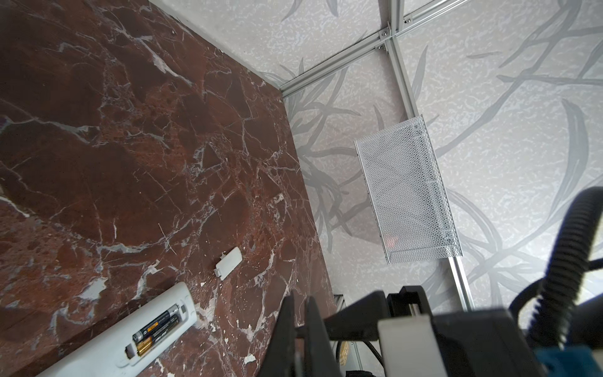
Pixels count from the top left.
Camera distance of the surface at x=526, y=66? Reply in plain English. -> In camera coordinates, the surface at x=526, y=66 has a depth of 53.0cm.
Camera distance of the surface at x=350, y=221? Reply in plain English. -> In camera coordinates, the surface at x=350, y=221 has a depth of 73.7cm.
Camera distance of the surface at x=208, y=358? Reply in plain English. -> In camera coordinates, the surface at x=208, y=358 has a depth of 27.8cm.
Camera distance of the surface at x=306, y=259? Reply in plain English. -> In camera coordinates, the surface at x=306, y=259 has a depth of 58.8cm.
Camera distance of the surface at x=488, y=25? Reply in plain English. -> In camera coordinates, the surface at x=488, y=25 has a depth of 55.3cm.
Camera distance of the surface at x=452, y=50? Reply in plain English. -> In camera coordinates, the surface at x=452, y=50 has a depth of 58.8cm.
